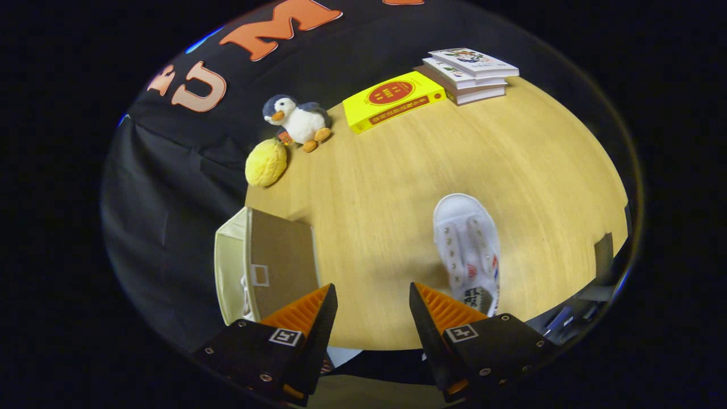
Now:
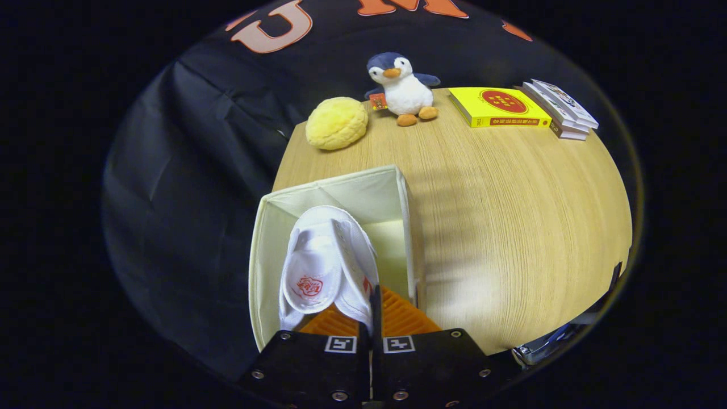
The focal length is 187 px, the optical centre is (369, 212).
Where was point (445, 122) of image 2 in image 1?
[338, 137]
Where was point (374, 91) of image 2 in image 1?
[280, 131]
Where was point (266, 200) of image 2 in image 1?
[218, 234]
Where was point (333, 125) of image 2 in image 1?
[257, 169]
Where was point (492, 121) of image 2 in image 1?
[372, 121]
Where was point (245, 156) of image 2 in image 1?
[225, 197]
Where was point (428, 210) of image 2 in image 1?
[320, 220]
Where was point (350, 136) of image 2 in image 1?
[273, 173]
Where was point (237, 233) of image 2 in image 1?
hidden
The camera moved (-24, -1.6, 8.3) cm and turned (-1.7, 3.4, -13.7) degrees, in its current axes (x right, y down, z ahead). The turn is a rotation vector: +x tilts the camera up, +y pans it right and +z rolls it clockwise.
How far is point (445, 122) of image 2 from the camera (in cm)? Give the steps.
In image 1: (338, 137)
Lens distortion: too large to triangulate
Depth ≈ 37.8 cm
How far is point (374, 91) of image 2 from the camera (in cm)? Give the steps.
In image 1: (280, 131)
Lens distortion: too large to triangulate
Depth ≈ 37.4 cm
